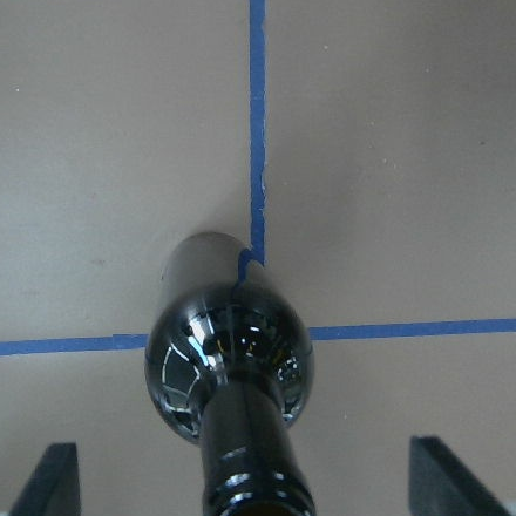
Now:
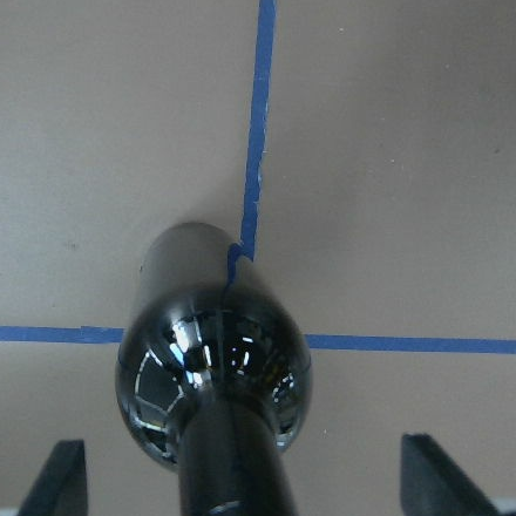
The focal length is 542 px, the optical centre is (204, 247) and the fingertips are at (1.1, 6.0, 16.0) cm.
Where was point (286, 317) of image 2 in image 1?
[288, 308]
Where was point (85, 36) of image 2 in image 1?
[95, 75]
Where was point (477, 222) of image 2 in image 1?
[471, 211]
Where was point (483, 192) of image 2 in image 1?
[474, 183]
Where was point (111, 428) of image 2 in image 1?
[147, 426]
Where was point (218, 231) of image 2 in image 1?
[229, 238]
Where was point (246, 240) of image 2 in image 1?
[256, 245]
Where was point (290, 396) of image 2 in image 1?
[294, 376]
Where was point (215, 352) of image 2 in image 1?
[226, 340]
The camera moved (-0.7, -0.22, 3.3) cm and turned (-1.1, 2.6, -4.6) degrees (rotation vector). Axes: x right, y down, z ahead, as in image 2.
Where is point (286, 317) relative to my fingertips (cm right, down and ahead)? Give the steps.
In image 1: (288, 308)
Lens distortion: small
Without the rotation = (288, 308) rotated by (1.1, -2.6, 4.6) degrees = (258, 303)
Parallax in x = 258 - 286 = -28 px
Pixels from centre = 258 - 204 = 54 px
Depth = (focal length · move right - pixels from centre · move ahead) / parallax = (542 · (-0.7) - 54 · 3.3) / (-28) = (-379.4 - 178.2) / (-28) = -557.6 / (-28) = 19.9 cm
Right of the camera = (x - centre x) · depth / focal length = (286 - 204) · 19.9 / 542 = 3.0 cm
Down from the camera = (y - centre y) · depth / focal length = (317 - 247) · 19.9 / 542 = 2.6 cm
Offset = (right, down, depth) - fingertips = (3.0, 2.6, 19.9) - (1.1, 6.0, 16.0) = (1.9, -3.4, 3.9) cm
If I closed now, would that point be between the fingertips? no
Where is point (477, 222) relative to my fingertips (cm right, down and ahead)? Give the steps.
In image 1: (471, 211)
Lens distortion: small
Without the rotation = (471, 211) rotated by (1.1, -2.6, 4.6) degrees = (444, 222)
Parallax in x = 444 - 477 = -33 px
Pixels from centre = 444 - 204 = 240 px
Depth = (focal length · move right - pixels from centre · move ahead) / parallax = (542 · (-0.7) - 240 · 3.3) / (-33) = (-379.4 - 792) / (-33) = -1171.4 / (-33) = 35.5 cm
Right of the camera = (x - centre x) · depth / focal length = (477 - 204) · 35.5 / 542 = 17.9 cm
Down from the camera = (y - centre y) · depth / focal length = (222 - 247) · 35.5 / 542 = -1.6 cm
Offset = (right, down, depth) - fingertips = (17.9, -1.6, 35.5) - (1.1, 6.0, 16.0) = (16.8, -7.6, 19.5) cm
If I closed now, would that point be between the fingertips? no
